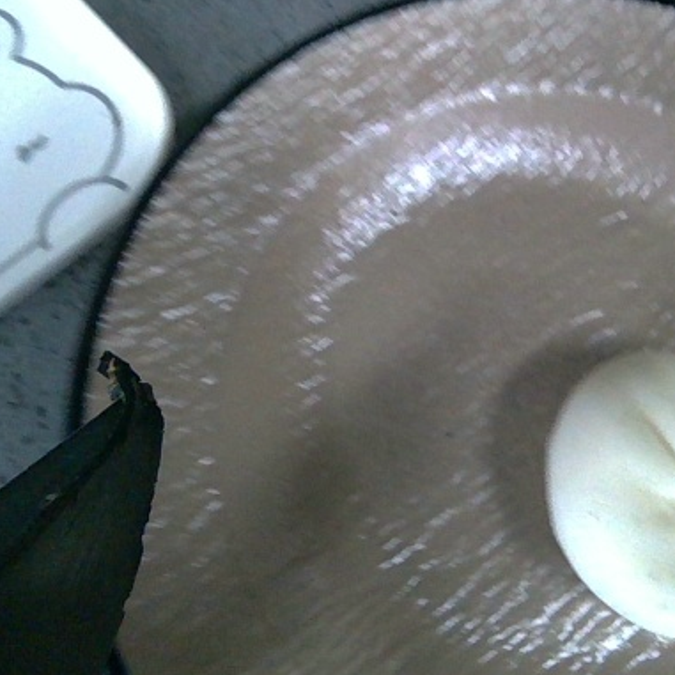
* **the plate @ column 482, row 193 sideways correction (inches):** 0.7 right
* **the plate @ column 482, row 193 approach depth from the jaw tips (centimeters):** 10.1
